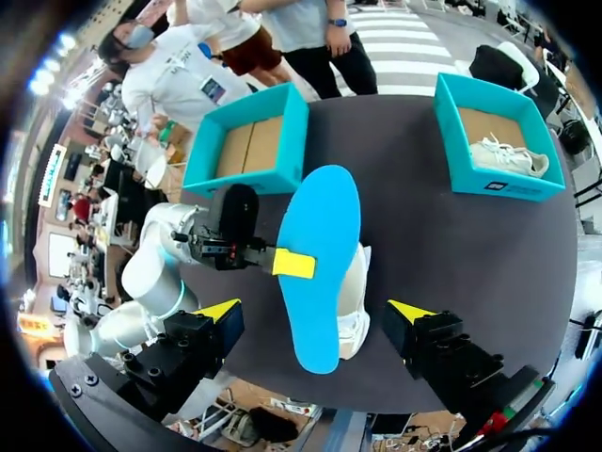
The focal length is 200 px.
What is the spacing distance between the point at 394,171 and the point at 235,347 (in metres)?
0.72

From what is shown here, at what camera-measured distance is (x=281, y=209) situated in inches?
21.66

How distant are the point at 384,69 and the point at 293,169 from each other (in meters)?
1.78

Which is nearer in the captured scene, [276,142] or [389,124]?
[389,124]

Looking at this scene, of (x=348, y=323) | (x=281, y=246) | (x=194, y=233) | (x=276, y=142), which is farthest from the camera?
(x=276, y=142)

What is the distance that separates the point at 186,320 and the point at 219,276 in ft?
1.99

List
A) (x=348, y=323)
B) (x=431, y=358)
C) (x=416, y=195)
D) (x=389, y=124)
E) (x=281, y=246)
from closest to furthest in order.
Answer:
1. (x=431, y=358)
2. (x=281, y=246)
3. (x=348, y=323)
4. (x=416, y=195)
5. (x=389, y=124)

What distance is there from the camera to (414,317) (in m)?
0.08

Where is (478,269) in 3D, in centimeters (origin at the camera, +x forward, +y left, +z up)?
(36.3, -41.0, -9.5)

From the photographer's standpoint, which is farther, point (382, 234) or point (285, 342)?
point (285, 342)

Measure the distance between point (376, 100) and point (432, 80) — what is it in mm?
1474

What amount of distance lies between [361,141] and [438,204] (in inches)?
10.55

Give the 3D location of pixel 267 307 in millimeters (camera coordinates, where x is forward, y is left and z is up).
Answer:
(527, 133, -216)

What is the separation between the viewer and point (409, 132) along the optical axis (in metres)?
0.46

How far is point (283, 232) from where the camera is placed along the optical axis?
21.8 centimetres

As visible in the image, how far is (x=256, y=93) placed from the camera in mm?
475

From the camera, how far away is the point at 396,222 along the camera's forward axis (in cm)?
44.9

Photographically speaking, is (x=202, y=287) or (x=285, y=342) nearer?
(x=285, y=342)

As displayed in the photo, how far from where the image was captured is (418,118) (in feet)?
1.49

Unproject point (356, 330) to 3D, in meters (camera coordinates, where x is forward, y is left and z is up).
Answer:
(0.363, -0.085, -0.200)

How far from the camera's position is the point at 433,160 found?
431mm

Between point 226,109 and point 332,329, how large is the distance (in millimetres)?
705

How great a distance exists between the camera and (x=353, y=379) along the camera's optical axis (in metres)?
0.42
